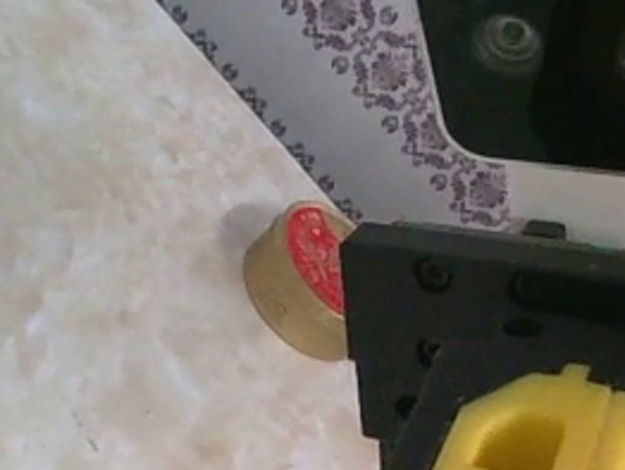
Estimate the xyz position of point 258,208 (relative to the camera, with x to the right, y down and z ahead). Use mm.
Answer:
(-34, -16, 652)

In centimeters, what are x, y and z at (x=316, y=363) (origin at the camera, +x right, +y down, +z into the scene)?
(0.3, 8.1, 58.9)

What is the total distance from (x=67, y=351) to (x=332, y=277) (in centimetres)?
17.8

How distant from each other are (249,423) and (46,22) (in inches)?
11.14

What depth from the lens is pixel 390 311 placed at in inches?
6.24

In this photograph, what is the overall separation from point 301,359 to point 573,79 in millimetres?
471

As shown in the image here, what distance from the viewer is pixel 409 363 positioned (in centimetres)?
16.2

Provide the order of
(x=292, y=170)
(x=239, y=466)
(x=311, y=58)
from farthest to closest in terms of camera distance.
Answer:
1. (x=311, y=58)
2. (x=292, y=170)
3. (x=239, y=466)

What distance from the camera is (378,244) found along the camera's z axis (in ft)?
0.507

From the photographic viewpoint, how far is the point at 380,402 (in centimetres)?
16.9

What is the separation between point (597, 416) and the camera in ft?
0.396

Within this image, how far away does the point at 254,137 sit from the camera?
70.3 centimetres

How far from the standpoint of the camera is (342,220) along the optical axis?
633 mm

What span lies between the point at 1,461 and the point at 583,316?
0.330 m

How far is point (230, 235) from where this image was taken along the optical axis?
61.2 centimetres

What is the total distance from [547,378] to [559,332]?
13 mm

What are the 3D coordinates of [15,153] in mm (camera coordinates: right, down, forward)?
(-156, -41, 532)

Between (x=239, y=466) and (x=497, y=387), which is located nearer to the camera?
(x=497, y=387)

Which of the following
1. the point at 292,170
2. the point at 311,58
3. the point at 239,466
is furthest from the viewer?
the point at 311,58

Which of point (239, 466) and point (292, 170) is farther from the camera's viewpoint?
point (292, 170)

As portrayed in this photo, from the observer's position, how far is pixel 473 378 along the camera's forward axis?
0.131 metres

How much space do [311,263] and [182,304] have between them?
8.4cm
